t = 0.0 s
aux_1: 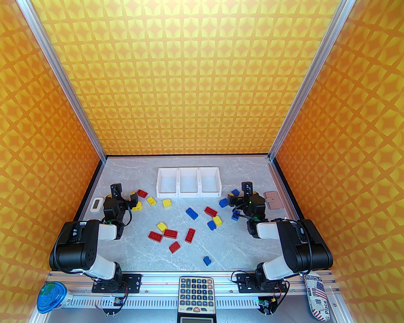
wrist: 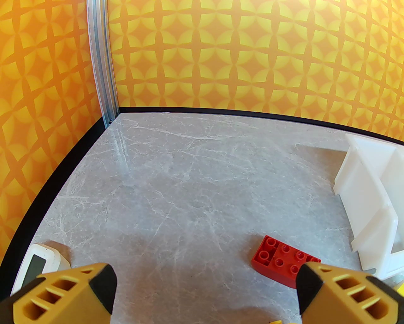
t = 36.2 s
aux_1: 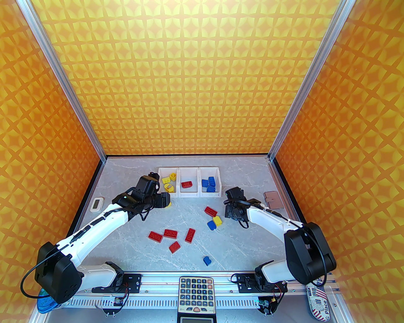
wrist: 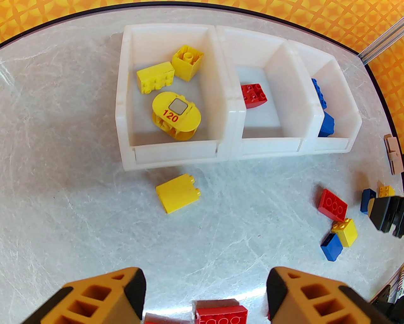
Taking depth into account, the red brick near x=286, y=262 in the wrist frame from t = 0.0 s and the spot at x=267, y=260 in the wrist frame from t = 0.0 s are 18 millimetres apart.
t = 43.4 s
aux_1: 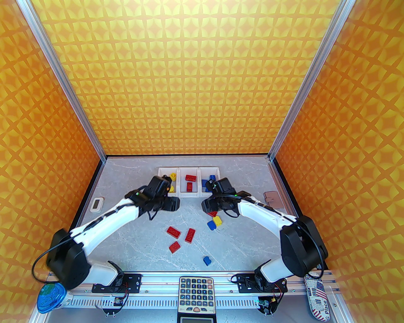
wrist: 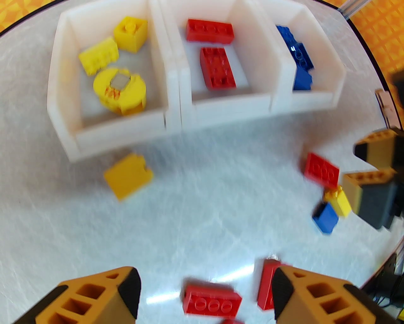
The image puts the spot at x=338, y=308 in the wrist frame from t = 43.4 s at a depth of 51 millimetres.
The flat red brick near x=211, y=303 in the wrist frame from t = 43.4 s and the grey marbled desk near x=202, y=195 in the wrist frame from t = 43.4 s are 126 millimetres apart.
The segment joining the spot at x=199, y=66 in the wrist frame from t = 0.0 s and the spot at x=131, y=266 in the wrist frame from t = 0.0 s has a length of 373 millimetres.
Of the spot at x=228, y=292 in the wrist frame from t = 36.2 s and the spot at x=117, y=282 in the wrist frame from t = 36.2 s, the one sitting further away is the spot at x=228, y=292 in the wrist frame from t = 36.2 s.
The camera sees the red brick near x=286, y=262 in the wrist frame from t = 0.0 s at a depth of 167 millimetres.
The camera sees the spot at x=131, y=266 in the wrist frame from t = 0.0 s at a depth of 183 millimetres.
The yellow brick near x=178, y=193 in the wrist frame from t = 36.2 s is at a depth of 228 millimetres.
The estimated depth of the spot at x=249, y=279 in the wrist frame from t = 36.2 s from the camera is 253 millimetres.
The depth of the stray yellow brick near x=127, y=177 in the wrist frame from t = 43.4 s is 194 millimetres.
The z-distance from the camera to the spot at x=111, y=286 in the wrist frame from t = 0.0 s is 83 millimetres.
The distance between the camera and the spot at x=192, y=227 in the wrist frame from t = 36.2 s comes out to 253 millimetres.
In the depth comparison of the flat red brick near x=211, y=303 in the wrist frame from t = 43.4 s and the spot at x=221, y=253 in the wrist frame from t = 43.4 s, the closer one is the flat red brick near x=211, y=303 in the wrist frame from t = 43.4 s.
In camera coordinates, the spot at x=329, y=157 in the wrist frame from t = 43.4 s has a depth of 285 millimetres.
